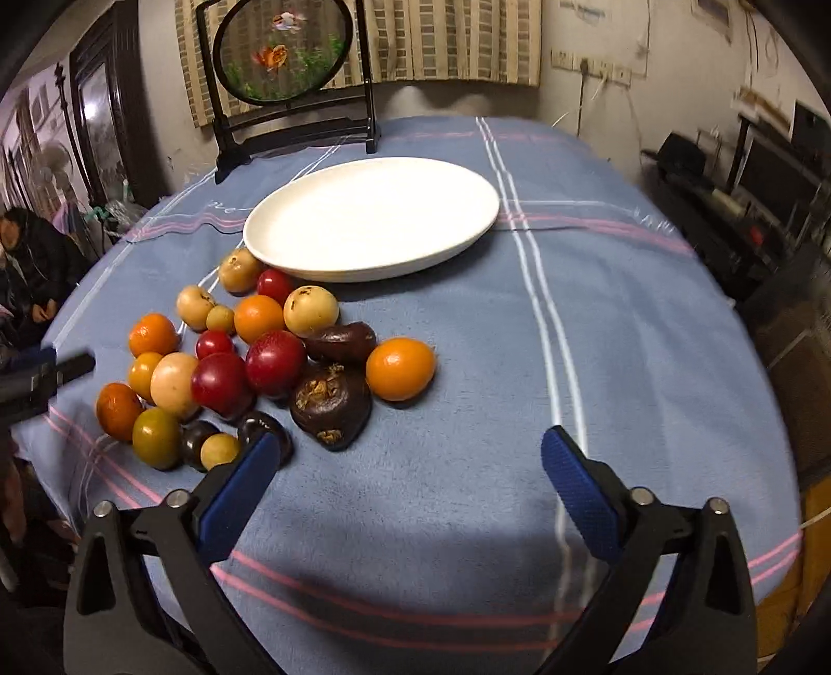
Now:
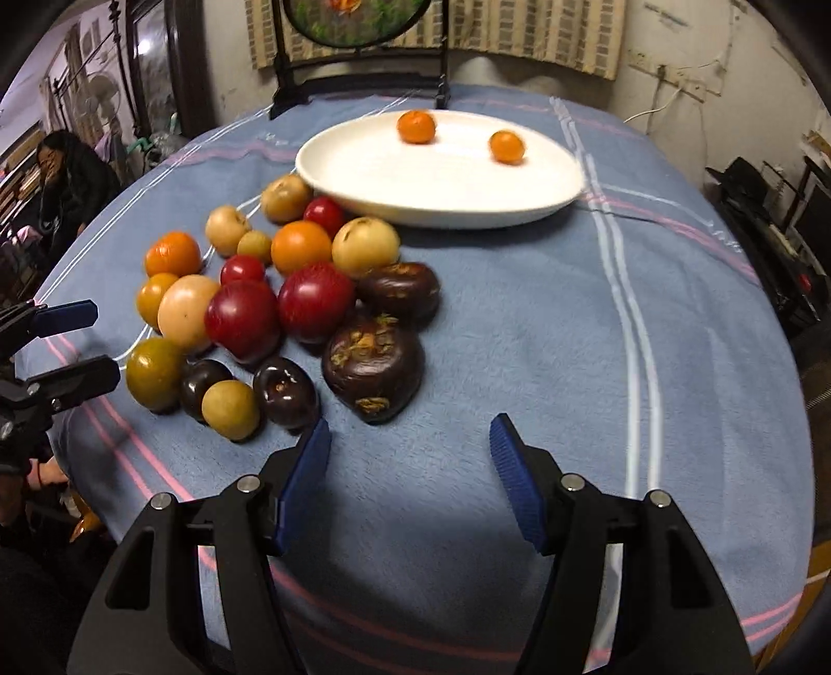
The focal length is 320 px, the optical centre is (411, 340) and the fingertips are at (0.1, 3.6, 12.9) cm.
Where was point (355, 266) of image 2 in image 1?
[303, 328]
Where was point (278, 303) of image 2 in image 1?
[246, 369]
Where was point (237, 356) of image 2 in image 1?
[221, 415]
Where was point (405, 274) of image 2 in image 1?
[344, 327]
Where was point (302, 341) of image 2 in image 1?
[269, 397]
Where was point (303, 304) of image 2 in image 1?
[265, 368]
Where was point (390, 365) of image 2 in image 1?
[337, 404]
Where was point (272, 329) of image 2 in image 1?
[246, 390]
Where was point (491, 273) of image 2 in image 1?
[421, 310]
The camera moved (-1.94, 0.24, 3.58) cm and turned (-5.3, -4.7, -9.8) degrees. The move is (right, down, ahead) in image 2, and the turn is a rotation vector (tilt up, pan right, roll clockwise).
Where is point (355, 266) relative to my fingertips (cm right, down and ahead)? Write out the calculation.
In image 1: (303, 328)
Lens distortion: too large to triangulate
Depth by eye ≈ 17.1 cm
Right of the camera = (x - centre x) · depth / focal length = (355 - 411) · 17.1 / 320 = -3.0 cm
Down from the camera = (y - centre y) · depth / focal length = (266 - 340) · 17.1 / 320 = -4.0 cm
Offset = (right, down, depth) - fingertips = (-3.0, -4.0, 17.1) - (0.1, 3.6, 12.9) = (-3.1, -7.6, 4.2) cm
If I closed now, would that point be between the fingertips? no
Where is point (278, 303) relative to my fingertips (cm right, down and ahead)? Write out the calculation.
In image 1: (246, 369)
Lens distortion: too large to triangulate
Depth by eye ≈ 14.1 cm
Right of the camera ≈ -6.3 cm
Down from the camera ≈ -1.7 cm
Offset = (right, down, depth) - fingertips = (-6.3, -1.7, 14.1) - (0.1, 3.6, 12.9) = (-6.4, -5.3, 1.2) cm
If I closed now, would that point be between the fingertips? no
